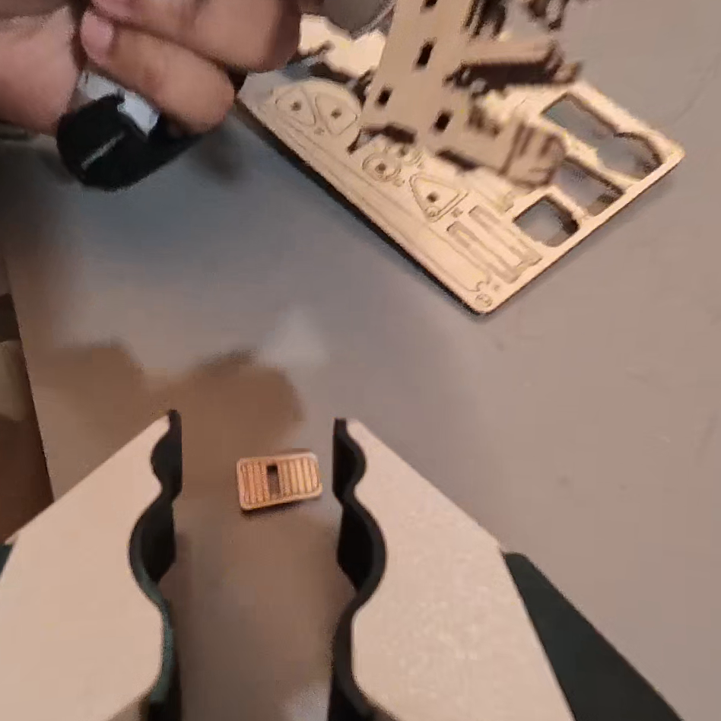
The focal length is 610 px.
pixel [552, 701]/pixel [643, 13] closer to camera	pixel [552, 701]
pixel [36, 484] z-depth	273 millimetres
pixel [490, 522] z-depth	165 millimetres
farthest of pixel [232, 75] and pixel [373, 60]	pixel [373, 60]
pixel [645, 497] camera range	172 millimetres
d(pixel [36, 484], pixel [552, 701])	274 millimetres
